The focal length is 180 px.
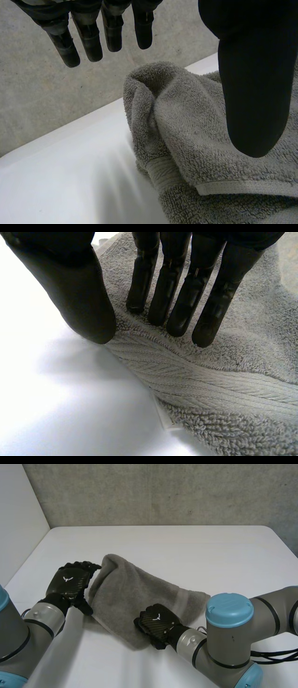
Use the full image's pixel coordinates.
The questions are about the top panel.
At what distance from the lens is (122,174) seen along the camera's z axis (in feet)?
0.913

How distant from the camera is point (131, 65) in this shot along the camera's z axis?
2.334 ft

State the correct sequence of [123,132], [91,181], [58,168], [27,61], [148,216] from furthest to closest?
[27,61] → [123,132] → [58,168] → [91,181] → [148,216]

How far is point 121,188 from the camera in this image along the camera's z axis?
25.3cm

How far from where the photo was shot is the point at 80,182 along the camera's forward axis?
0.294m

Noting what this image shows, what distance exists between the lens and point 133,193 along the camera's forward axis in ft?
0.780

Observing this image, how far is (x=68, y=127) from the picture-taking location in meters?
0.617

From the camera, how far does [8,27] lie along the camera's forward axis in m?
0.550

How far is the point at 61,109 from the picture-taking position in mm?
654

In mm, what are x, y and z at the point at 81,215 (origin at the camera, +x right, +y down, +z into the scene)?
(-88, 130, 233)

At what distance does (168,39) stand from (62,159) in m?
0.596

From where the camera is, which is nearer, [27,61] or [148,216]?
[148,216]

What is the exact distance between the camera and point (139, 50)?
71.0 centimetres

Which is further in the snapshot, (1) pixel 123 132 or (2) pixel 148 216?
(1) pixel 123 132

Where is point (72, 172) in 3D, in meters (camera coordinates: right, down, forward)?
(-0.139, 0.106, 0.329)

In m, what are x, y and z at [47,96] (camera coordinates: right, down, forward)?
(-0.352, -0.058, 0.628)

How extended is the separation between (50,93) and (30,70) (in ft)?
0.299

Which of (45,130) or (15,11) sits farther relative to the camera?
(45,130)

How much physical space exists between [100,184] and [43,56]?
51.7 centimetres

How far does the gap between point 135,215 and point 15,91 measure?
60.0cm

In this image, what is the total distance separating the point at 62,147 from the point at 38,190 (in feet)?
0.524

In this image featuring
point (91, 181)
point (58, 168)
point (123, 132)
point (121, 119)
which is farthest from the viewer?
point (121, 119)

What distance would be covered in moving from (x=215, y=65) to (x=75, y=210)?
0.628 metres
